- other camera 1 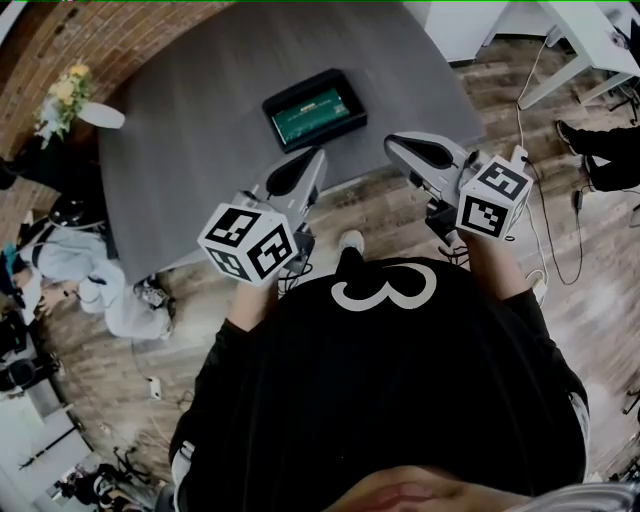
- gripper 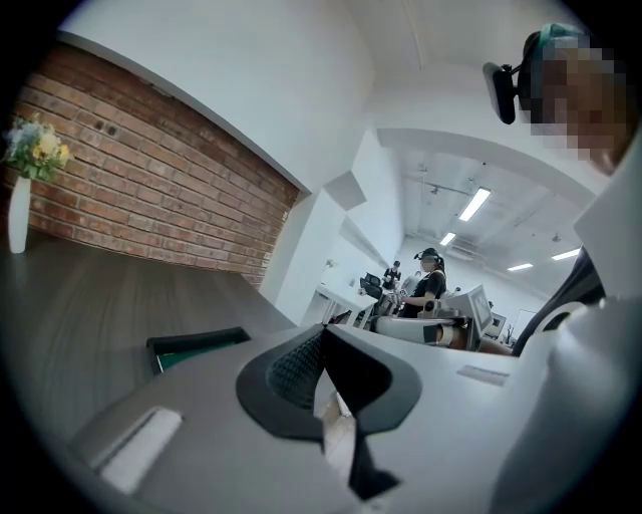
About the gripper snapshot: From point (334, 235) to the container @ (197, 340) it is 1.14 metres.
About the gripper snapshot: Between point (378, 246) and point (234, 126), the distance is 2.60 metres.
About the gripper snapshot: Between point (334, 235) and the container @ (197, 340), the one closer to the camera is the container @ (197, 340).
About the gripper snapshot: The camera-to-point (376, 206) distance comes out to 1.94 metres.
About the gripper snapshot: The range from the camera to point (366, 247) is 2.57 metres.
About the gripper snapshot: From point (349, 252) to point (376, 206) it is 0.74 metres.
